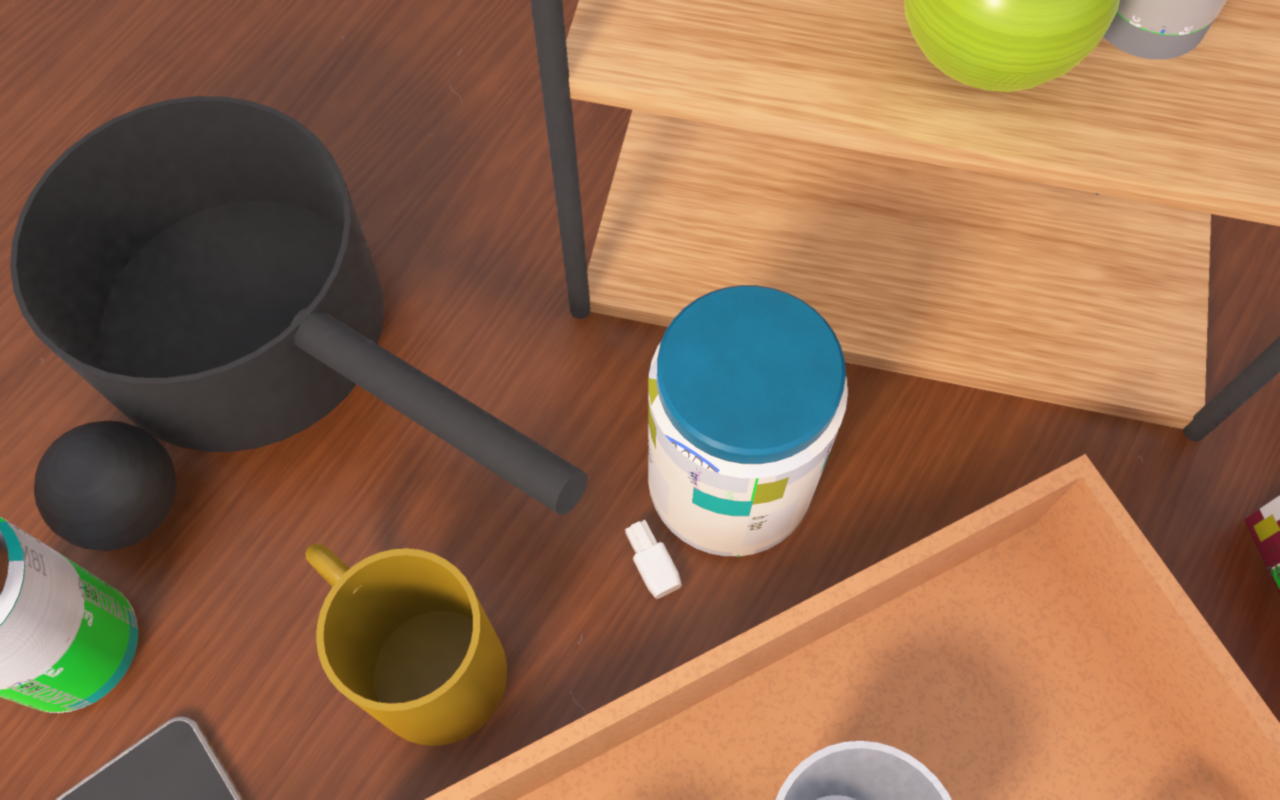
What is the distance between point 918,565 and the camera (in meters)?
0.545

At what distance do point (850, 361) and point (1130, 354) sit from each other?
0.506 feet

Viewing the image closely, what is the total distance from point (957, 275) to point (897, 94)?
0.681ft

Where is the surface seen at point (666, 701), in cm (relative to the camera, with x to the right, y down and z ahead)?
(1.2, 13.7, 52.9)

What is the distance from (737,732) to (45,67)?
600mm

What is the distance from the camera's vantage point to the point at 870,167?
2.304 feet

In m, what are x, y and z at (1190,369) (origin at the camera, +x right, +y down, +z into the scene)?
(0.305, -0.017, 0.646)

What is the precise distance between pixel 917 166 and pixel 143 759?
533 millimetres

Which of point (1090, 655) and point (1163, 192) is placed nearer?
point (1163, 192)

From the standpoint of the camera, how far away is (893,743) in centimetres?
57.5

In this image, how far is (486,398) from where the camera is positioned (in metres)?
0.656

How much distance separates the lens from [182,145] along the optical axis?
65.2 centimetres

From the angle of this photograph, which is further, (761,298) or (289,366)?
(289,366)

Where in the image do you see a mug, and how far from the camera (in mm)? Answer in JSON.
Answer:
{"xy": [409, 643], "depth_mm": 595}

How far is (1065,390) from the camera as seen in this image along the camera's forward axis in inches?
25.25

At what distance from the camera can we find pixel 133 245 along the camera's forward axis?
2.248 feet

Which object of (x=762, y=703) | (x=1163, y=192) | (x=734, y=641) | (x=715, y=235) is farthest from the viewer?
(x=715, y=235)

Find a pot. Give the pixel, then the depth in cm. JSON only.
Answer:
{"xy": [219, 277], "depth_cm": 68.4}

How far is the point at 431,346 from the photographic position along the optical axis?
669 mm
